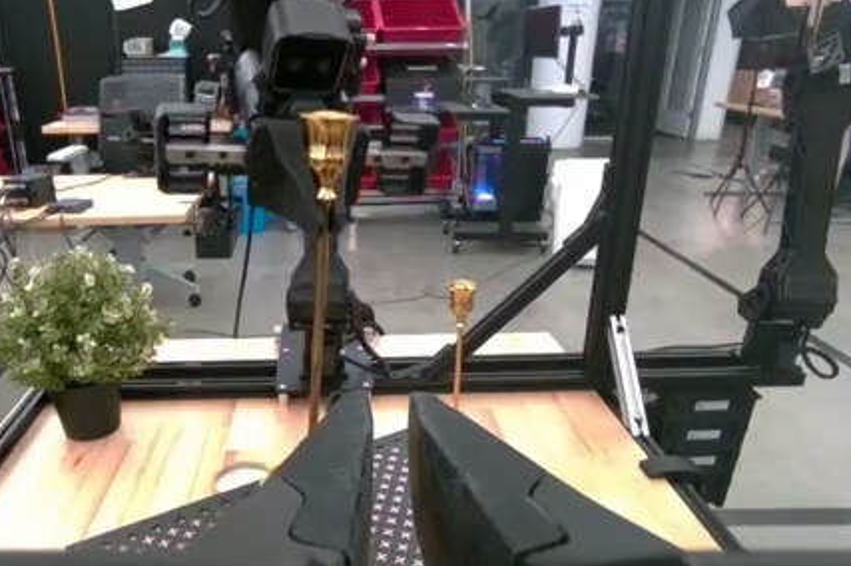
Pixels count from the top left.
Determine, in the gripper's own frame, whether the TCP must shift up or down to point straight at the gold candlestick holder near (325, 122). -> It's up.
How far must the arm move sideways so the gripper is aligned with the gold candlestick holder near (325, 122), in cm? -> Looks like 1.5 centimeters to the left.
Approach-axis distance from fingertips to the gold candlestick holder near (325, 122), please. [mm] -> Around 254 millimeters to go.
